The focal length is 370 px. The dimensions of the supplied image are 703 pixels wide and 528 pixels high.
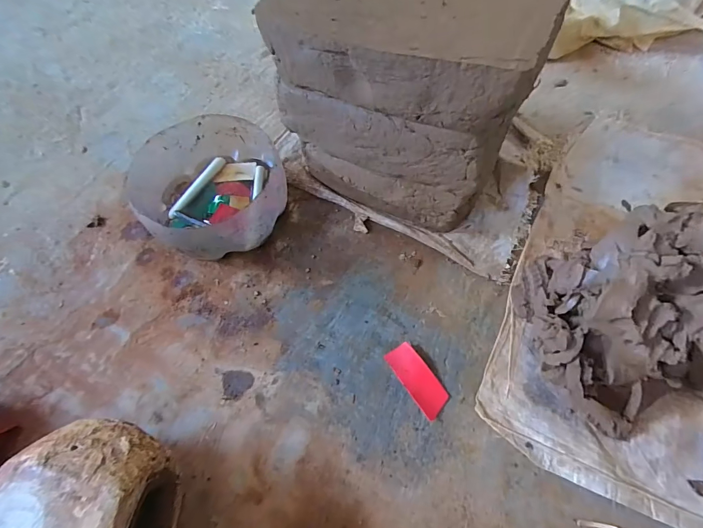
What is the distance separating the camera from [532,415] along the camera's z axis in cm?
51.0

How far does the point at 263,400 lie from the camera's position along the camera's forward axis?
0.538 m

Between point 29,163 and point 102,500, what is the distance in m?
0.684

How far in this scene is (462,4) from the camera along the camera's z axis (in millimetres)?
388

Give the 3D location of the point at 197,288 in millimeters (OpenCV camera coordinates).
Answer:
(-259, 42, 621)

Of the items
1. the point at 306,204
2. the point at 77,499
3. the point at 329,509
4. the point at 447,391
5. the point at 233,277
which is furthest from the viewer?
the point at 306,204

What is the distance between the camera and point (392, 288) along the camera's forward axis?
612mm

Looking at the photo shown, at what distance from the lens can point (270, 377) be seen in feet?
1.804

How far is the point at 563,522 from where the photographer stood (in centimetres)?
45.8

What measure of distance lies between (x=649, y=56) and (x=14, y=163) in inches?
54.57

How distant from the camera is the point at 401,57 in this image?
0.364 meters

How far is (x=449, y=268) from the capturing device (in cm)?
62.5

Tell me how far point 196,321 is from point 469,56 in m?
0.523

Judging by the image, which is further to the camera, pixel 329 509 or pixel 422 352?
pixel 422 352

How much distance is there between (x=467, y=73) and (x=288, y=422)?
0.486 metres

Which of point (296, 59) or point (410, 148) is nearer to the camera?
point (296, 59)

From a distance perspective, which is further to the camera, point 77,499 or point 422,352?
point 422,352

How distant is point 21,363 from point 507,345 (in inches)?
29.38

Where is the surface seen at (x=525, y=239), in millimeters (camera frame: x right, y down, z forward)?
(302, -43, 639)

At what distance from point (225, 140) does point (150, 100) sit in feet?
0.949

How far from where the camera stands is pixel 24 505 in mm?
382

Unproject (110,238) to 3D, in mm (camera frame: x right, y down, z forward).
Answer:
(-431, -46, 659)

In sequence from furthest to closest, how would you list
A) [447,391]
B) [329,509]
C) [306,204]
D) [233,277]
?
1. [306,204]
2. [233,277]
3. [447,391]
4. [329,509]
